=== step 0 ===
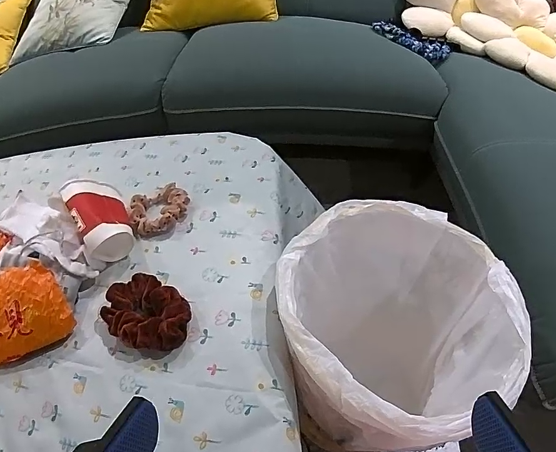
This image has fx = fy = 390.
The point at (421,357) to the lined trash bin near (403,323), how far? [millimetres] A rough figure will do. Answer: 54
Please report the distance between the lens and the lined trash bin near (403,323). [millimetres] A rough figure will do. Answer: 492
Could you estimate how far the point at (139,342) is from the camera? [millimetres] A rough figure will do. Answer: 304
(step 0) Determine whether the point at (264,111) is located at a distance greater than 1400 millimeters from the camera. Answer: No
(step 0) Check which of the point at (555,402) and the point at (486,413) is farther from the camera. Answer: point at (555,402)
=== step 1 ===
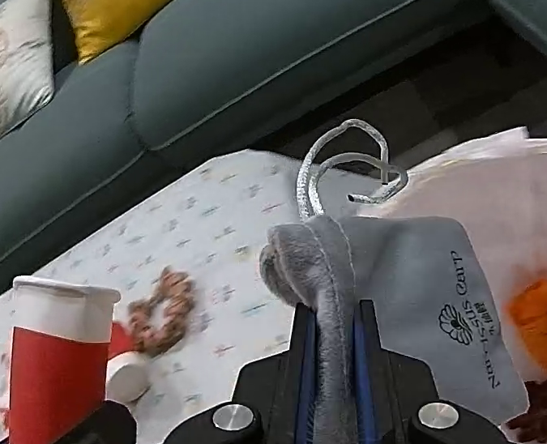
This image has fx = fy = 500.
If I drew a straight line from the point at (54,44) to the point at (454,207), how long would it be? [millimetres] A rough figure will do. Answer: 1219
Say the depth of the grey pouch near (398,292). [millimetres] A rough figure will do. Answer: 130
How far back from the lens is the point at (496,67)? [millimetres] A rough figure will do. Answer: 1018
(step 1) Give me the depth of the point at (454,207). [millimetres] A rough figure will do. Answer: 364
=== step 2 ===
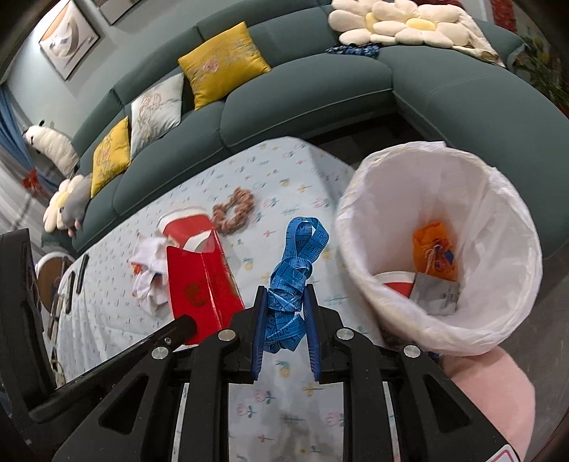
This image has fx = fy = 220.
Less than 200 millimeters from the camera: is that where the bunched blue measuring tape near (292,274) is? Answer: Yes
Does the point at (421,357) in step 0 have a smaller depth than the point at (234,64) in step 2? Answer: Yes
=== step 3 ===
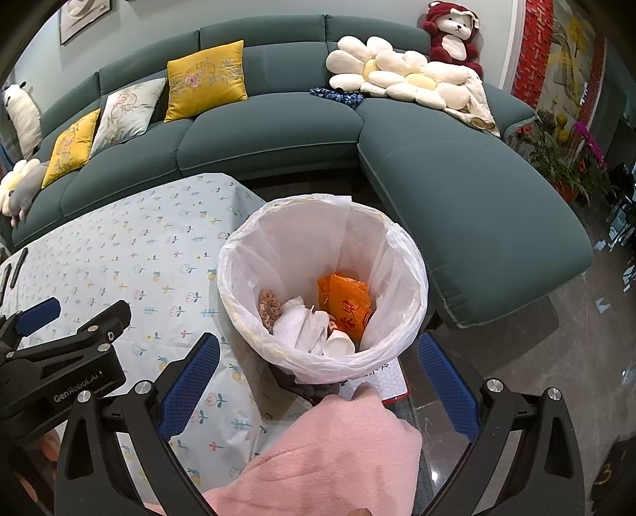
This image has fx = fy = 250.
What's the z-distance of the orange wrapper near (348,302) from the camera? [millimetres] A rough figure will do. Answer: 427
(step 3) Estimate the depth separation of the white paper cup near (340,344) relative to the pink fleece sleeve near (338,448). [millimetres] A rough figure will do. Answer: 213
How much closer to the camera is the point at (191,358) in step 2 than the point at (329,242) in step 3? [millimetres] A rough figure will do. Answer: 355
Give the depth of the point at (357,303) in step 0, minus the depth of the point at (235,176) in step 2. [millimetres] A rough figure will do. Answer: 107
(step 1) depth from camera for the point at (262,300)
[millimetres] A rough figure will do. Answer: 394
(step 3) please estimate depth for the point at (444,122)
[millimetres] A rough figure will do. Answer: 749
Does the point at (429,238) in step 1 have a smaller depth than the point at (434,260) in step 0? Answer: Yes
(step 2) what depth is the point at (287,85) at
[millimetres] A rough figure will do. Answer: 681
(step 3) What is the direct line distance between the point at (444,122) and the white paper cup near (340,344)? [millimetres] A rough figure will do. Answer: 899
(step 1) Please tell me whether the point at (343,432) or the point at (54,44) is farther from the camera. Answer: point at (54,44)
